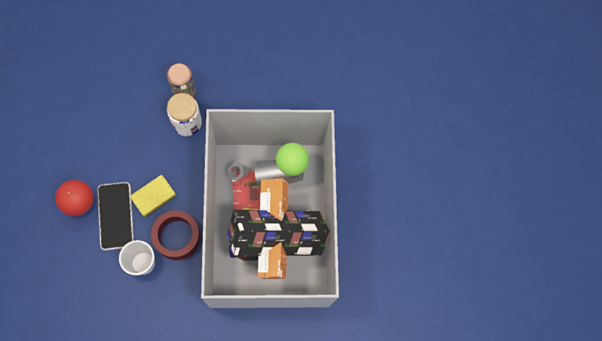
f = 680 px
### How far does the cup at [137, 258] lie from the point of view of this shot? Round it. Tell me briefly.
The cup at [137, 258] lies at roughly 1.5 m from the camera.

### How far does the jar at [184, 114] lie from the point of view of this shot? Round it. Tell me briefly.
The jar at [184, 114] lies at roughly 1.5 m from the camera.

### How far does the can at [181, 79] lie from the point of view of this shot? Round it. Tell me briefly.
The can at [181, 79] lies at roughly 1.5 m from the camera.

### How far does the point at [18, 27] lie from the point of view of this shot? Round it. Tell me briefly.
The point at [18, 27] lies at roughly 1.7 m from the camera.

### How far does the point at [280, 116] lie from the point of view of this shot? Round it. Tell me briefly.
The point at [280, 116] lies at roughly 1.4 m from the camera.

